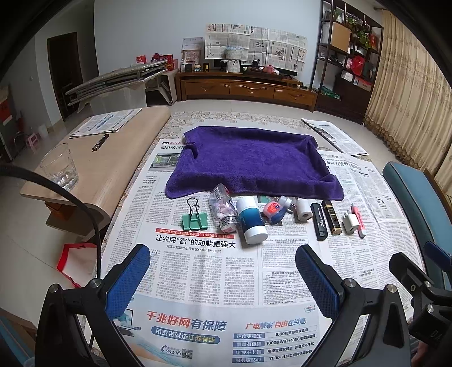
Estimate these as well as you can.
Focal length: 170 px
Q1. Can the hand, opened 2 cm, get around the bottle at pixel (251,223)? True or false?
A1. false

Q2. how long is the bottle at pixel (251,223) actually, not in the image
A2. Probably 7.9 cm.

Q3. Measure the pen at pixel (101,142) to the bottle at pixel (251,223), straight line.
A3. Straight line: 45.0 cm.

